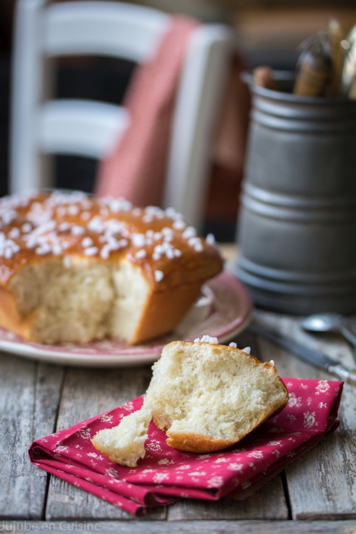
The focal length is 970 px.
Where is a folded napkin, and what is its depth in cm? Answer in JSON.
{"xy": [192, 466], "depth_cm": 56.4}
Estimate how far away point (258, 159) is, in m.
0.839
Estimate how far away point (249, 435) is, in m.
0.603
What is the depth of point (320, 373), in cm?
72.0
